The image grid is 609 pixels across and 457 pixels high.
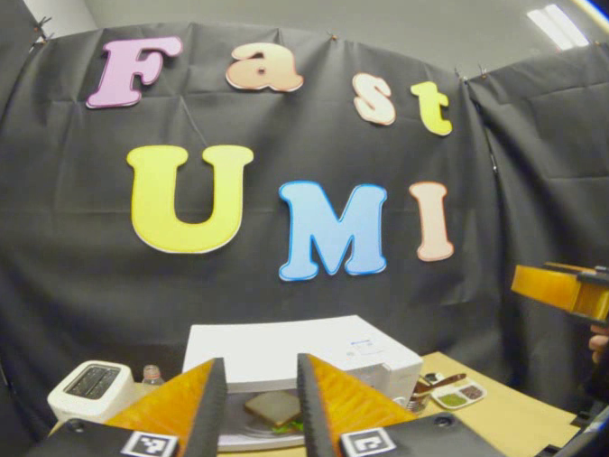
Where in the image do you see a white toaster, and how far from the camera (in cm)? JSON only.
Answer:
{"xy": [90, 389], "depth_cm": 35.6}

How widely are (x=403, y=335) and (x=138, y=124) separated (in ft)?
3.787

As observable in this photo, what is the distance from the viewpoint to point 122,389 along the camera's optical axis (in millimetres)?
419

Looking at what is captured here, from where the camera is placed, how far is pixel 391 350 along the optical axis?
49.8 cm

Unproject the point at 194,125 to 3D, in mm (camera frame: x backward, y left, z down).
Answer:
(-752, 313, -349)

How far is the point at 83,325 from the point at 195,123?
2.416ft

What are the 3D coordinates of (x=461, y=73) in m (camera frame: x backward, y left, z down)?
(-1.164, -0.887, -0.920)

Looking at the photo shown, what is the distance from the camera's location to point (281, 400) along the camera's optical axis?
56.0cm

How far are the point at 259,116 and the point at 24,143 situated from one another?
2.475ft

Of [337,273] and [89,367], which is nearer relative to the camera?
[89,367]

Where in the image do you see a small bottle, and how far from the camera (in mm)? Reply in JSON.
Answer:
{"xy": [150, 374], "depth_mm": 433}

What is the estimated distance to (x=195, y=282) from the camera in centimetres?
70.7

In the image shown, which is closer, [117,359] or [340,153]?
[117,359]

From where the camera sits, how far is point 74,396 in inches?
12.31

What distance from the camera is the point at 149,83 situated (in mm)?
702

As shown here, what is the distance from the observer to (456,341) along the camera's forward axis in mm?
952

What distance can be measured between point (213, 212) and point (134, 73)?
1.973 ft

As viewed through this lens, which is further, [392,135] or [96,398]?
[392,135]

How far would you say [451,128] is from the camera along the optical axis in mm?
1082
